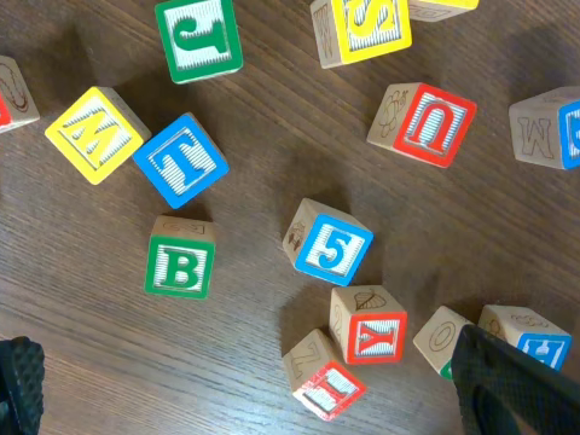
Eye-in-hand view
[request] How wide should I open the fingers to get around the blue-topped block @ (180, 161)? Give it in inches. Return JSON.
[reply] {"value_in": 1.2}
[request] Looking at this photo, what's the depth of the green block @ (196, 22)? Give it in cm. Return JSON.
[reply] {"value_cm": 15.3}
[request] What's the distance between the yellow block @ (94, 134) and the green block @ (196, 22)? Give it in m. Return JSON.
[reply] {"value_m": 0.061}
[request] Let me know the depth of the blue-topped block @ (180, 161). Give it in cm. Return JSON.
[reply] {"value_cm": 16.9}
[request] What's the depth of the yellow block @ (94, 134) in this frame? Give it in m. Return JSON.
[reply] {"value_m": 0.163}
